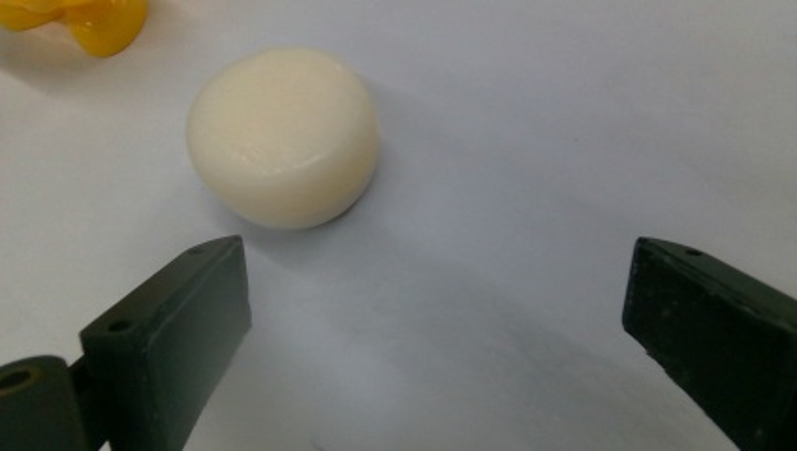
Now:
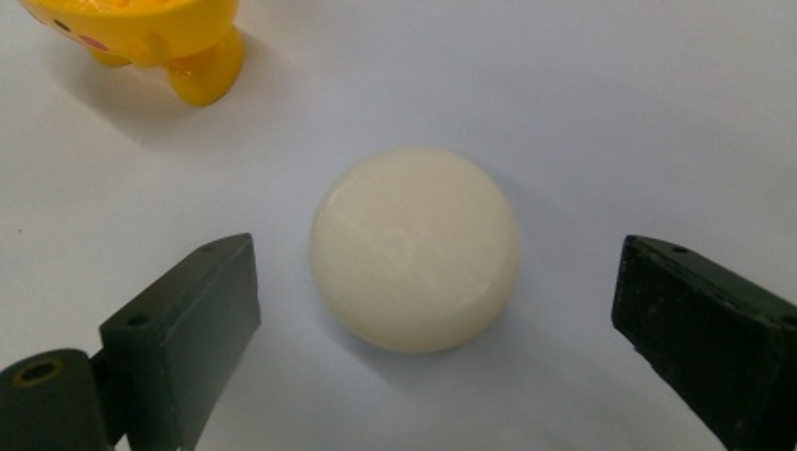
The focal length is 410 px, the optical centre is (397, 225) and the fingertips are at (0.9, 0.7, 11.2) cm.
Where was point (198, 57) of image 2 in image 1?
[96, 6]
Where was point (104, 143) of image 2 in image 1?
[10, 97]
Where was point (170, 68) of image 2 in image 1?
[70, 22]
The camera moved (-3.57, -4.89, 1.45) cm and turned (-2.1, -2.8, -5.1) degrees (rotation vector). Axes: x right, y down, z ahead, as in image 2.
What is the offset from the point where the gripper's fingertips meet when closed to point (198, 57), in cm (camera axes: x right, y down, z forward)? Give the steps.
In image 1: (96, 6)
Lens distortion: small
Corrected for the turn = (96, 6) rotated by (2.1, 2.8, 5.1) degrees = (141, -31)
Shift in y = -31 - 57 = -88 px
Pixels from centre = -31 - 225 = -256 px
Depth = (focal length * move down - pixels from centre * move ahead) / shift = (410 * (-4.89) - (-256) * 1.45) / (-88) = (-2004.9 - (-371.2)) / (-88) = -1633.7 / (-88) = 18.6 cm
Right of the camera = (x - centre x) * depth / focal length = (198 - 397) * 18.6 / 410 = -9.0 cm
Down from the camera = (y - centre y) * depth / focal length = (57 - 225) * 18.6 / 410 = -7.6 cm
From the fingertips = (right, down, depth) - fingertips = (-9.0, -7.6, 18.6) - (0.9, 0.7, 11.2) = (-9.9, -8.3, 7.4) cm
Between the fingers? no
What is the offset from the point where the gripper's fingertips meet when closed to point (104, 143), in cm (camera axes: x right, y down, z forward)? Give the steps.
In image 1: (10, 97)
Lens distortion: small
Corrected for the turn = (10, 97) rotated by (2.1, 2.8, 5.1) degrees = (54, 54)
Shift in y = 54 - 143 = -89 px
Pixels from centre = 54 - 225 = -171 px
Depth = (focal length * move down - pixels from centre * move ahead) / shift = (410 * (-4.89) - (-171) * 1.45) / (-89) = (-2004.9 - (-247.95)) / (-89) = -1756.95 / (-89) = 19.7 cm
Right of the camera ~ -14.3 cm
Down from the camera ~ -4.0 cm
From the fingertips = (right, down, depth) - fingertips = (-14.3, -4.0, 19.7) - (0.9, 0.7, 11.2) = (-15.2, -4.7, 8.5) cm
Between the fingers? no
